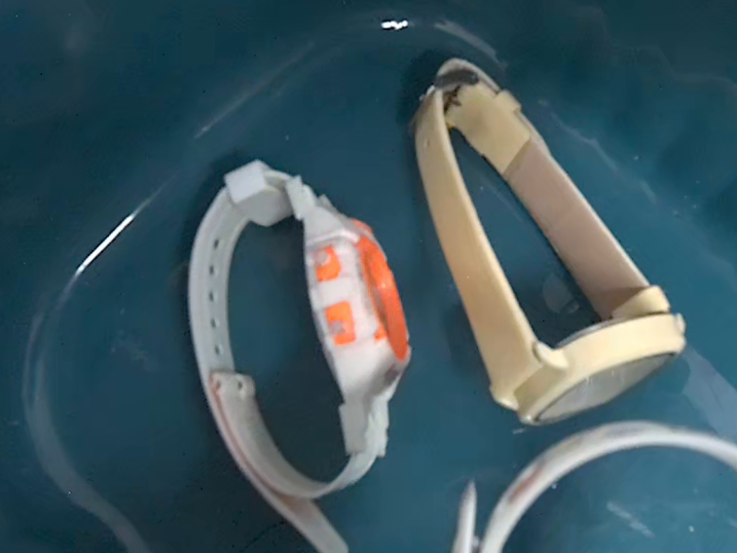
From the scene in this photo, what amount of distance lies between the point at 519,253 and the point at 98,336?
0.310 ft

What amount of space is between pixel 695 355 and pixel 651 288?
25mm

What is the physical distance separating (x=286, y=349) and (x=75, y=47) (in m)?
0.069

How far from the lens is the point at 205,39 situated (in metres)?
0.149

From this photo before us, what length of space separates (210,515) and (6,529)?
0.036 meters

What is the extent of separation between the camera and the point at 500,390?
0.457 ft

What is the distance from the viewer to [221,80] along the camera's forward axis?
6.39 inches

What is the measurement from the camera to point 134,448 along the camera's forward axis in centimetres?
14.8

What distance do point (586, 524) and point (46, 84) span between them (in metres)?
0.135

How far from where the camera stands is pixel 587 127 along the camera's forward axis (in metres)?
0.168

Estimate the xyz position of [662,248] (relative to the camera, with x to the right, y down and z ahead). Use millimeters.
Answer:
(73, -7, 163)

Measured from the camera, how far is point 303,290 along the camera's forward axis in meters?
0.160

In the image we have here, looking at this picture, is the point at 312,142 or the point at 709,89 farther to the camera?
the point at 312,142

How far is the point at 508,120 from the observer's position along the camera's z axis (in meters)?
0.161

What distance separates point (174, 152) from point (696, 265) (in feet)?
0.416

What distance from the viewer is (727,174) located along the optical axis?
150mm

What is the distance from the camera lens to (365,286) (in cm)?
13.2

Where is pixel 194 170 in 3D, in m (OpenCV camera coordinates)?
(-0.039, -0.023, 0.165)

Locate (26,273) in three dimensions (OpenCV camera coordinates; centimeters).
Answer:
(-6.8, -0.1, 15.1)

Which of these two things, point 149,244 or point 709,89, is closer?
point 709,89
